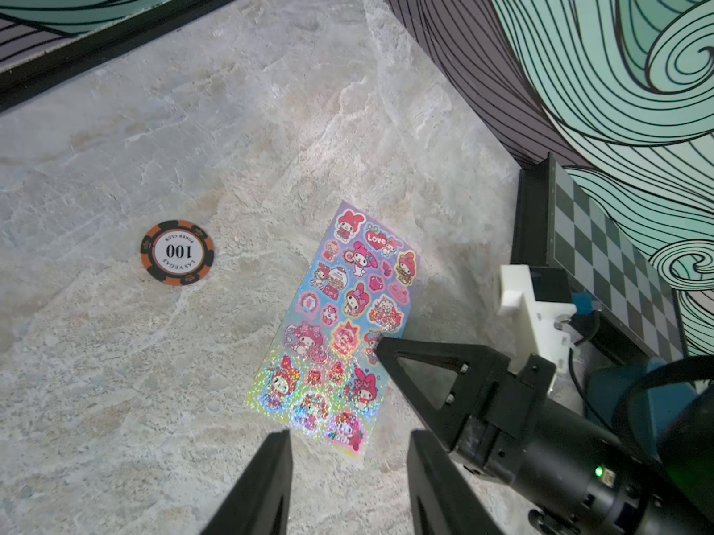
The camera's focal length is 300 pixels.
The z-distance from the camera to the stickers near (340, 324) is 0.236 m.
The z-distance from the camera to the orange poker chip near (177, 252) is 0.194 m.
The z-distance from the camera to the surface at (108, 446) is 0.154 m.
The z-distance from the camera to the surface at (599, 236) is 0.439 m.
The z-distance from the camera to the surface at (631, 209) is 0.481 m.
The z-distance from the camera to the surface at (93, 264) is 0.174 m.
